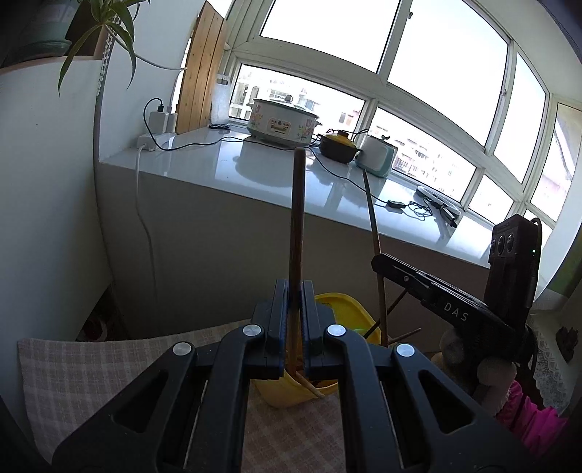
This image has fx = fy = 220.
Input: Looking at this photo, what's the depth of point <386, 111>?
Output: Approx. 929 mm.
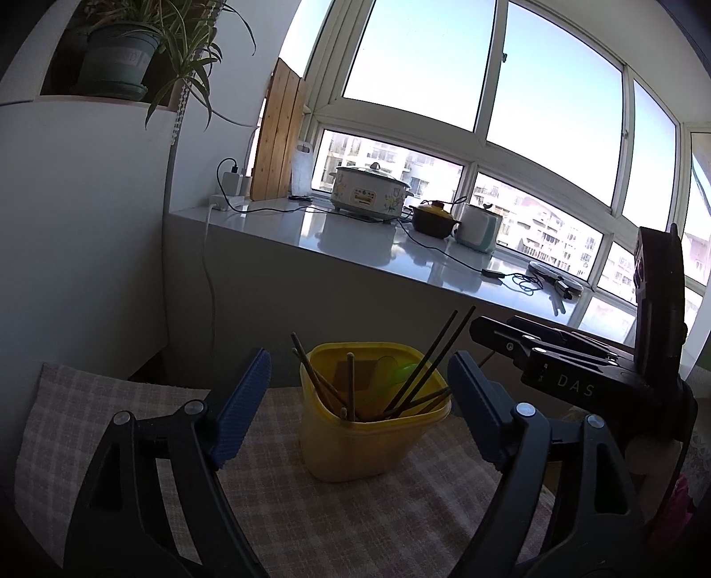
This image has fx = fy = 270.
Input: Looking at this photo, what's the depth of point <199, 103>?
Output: Approx. 380 mm.
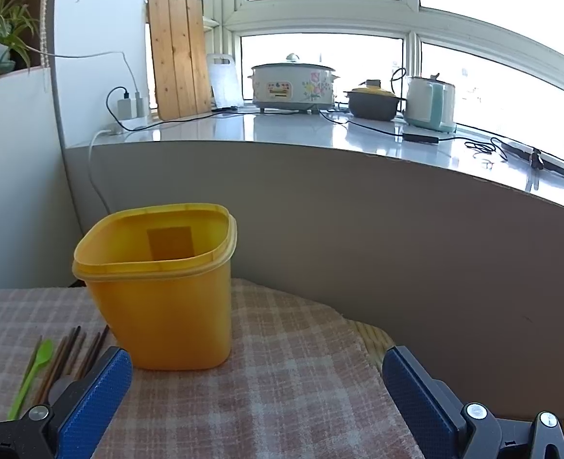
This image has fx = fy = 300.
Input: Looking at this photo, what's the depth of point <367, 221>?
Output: Approx. 360 mm.
